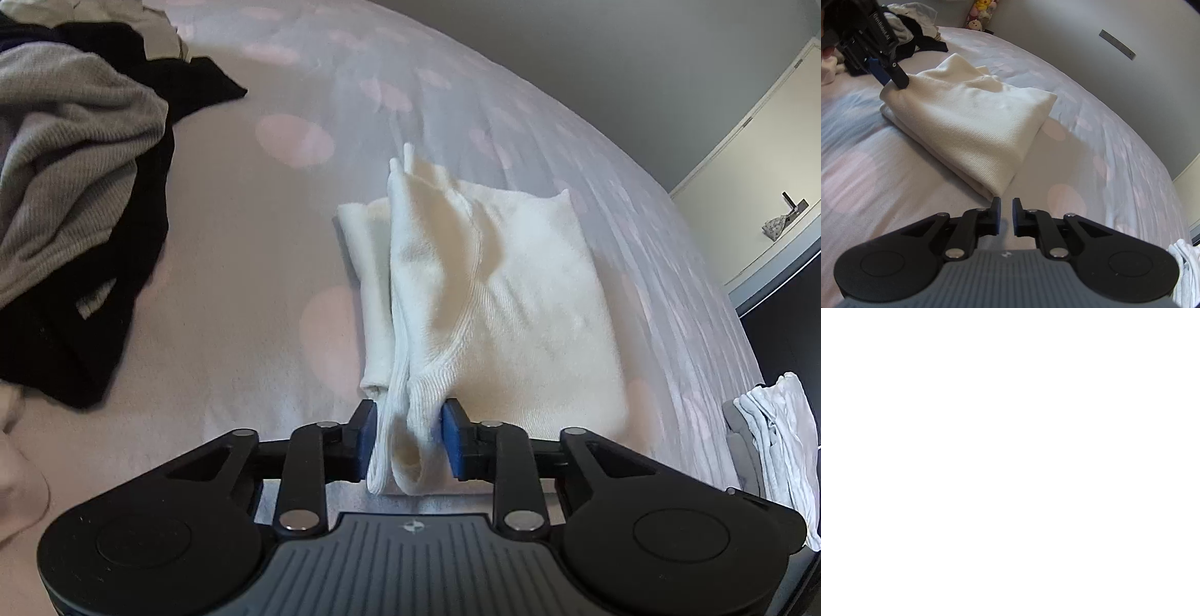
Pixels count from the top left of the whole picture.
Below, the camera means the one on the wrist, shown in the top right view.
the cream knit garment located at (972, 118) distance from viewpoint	0.203 m
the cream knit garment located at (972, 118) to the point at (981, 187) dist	0.082 m
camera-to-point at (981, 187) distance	0.184 m
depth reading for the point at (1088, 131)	0.467 m
